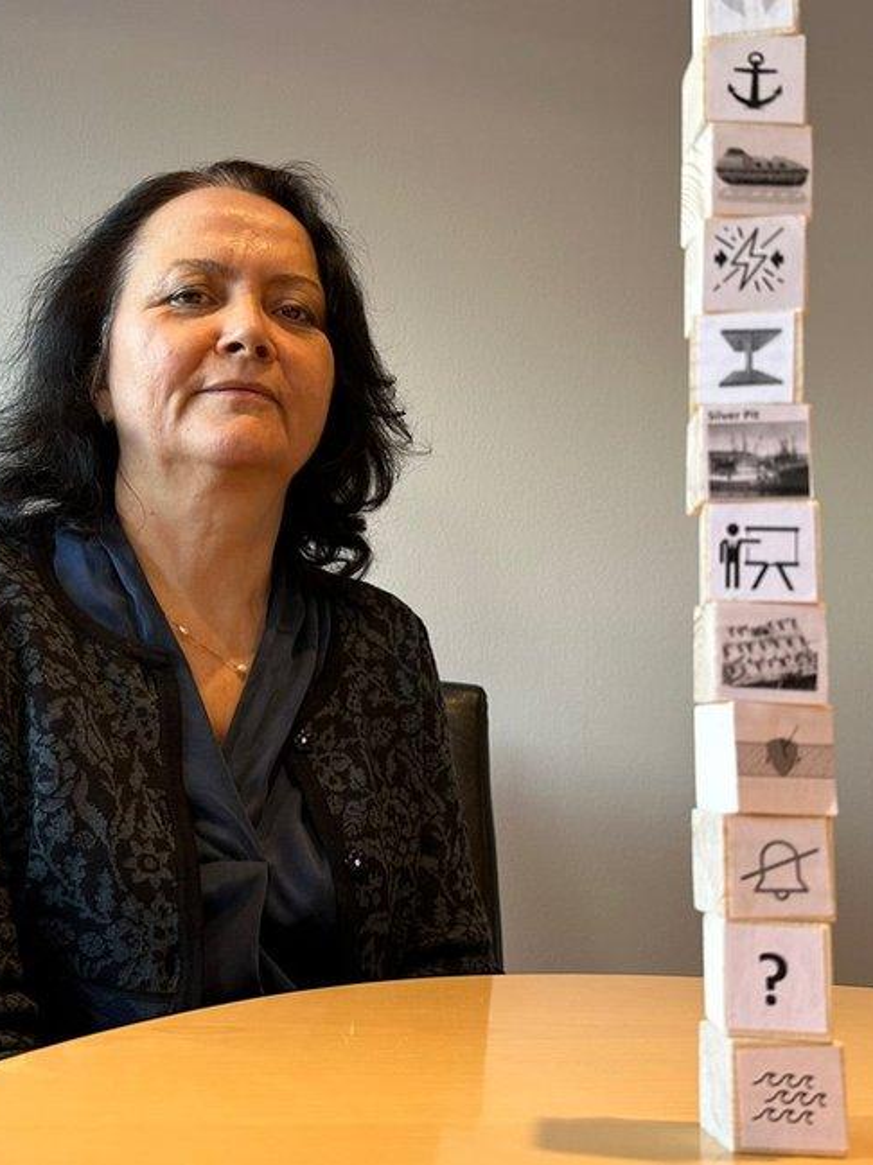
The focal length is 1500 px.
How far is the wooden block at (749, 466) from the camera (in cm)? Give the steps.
Endpoints: (685, 459), (811, 459)
Physical size: about 5.6 cm
Size in pixels = 811 - 685 = 126 px
Distance from the camera = focal length * physical size / size in pixels = 1500 * 5.6 / 126 = 66.7 cm
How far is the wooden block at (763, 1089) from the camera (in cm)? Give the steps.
Endpoints: (697, 1089), (846, 1089)
Physical size: about 6.3 cm
Size in pixels = 846 - 697 = 149 px
Distance from the camera = focal length * physical size / size in pixels = 1500 * 6.3 / 149 = 63.4 cm
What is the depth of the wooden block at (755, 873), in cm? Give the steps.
Endpoints: (692, 866), (835, 866)
Physical size: about 6.2 cm
Size in pixels = 835 - 692 = 143 px
Distance from the camera = focal length * physical size / size in pixels = 1500 * 6.2 / 143 = 65.0 cm
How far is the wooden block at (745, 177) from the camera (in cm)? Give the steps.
Endpoints: (680, 182), (812, 182)
Physical size: about 6.1 cm
Size in pixels = 812 - 680 = 132 px
Distance from the camera = focal length * physical size / size in pixels = 1500 * 6.1 / 132 = 69.3 cm
